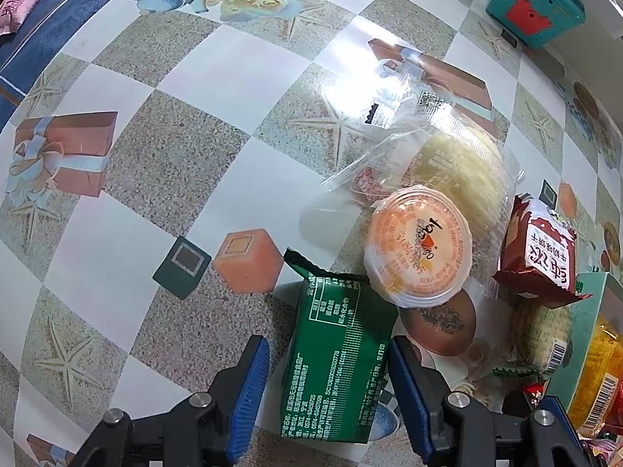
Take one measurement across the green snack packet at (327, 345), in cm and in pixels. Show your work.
True span: about 3.9 cm
Edge pixels: (289, 345), (385, 347)
Span in the image = sqrt((385 - 289)^2 + (347 - 345)^2) = 96 px
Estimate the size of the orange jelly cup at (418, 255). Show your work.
True span: about 4.8 cm
Edge pixels: (418, 185), (418, 307)
Span in the image = 307 - 185 = 122 px
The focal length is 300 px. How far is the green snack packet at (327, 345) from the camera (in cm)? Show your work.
Depth = focal length * true span / span in the image = 300 * 3.9 / 96 = 12.2 cm
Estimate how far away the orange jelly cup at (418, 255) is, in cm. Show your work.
Depth = focal length * true span / span in the image = 300 * 4.8 / 122 = 11.8 cm
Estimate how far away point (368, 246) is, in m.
0.11
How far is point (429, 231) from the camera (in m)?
0.11
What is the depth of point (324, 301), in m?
0.12
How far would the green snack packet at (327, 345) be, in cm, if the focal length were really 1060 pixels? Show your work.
Depth = focal length * true span / span in the image = 1060 * 3.9 / 96 = 43.1 cm
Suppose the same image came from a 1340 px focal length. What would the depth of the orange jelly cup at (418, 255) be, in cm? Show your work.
Depth = focal length * true span / span in the image = 1340 * 4.8 / 122 = 52.7 cm
